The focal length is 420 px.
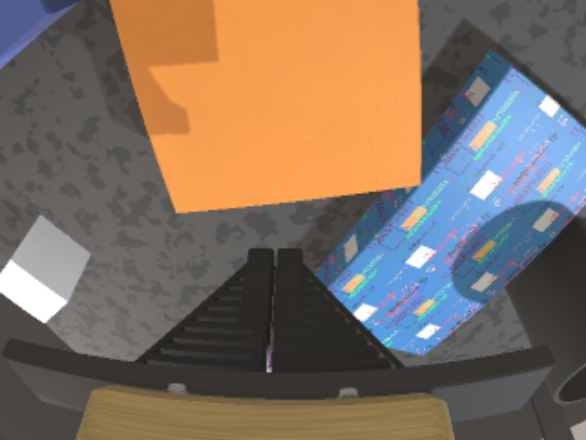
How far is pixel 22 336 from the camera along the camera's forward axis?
2.053 metres

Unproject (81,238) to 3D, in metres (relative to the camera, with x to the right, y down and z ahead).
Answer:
(-0.129, 0.016, 0.238)

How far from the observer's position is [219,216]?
22.4cm

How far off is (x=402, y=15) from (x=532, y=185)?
0.385ft

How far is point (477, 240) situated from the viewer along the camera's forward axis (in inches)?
8.09

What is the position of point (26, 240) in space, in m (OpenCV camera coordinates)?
(-0.153, 0.018, 0.211)

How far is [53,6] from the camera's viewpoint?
0.130 meters

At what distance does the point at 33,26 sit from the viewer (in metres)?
0.131

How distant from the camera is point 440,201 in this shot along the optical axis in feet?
0.619

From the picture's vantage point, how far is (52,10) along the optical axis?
129 mm

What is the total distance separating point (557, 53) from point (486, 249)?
10.7 cm

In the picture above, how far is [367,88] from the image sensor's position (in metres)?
0.133
